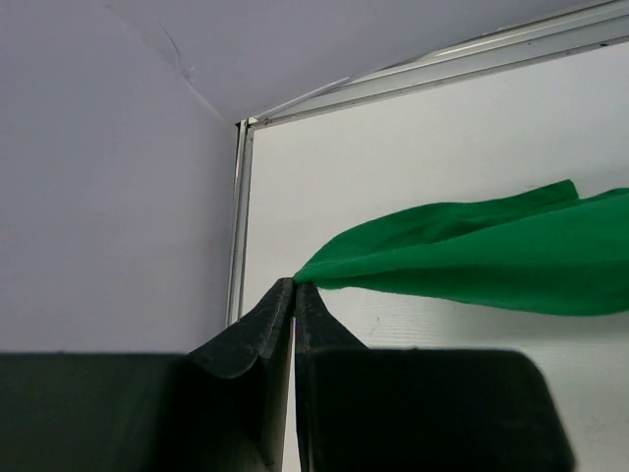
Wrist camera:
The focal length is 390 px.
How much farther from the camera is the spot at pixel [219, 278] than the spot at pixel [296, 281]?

45.6cm

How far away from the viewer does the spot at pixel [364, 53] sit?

53.1cm

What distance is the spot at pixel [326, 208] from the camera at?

53.4cm

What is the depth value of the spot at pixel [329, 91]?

59.5cm

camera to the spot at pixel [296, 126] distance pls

59.9cm

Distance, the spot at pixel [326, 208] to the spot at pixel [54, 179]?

31.8cm

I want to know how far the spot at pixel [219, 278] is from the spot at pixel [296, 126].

26.5cm

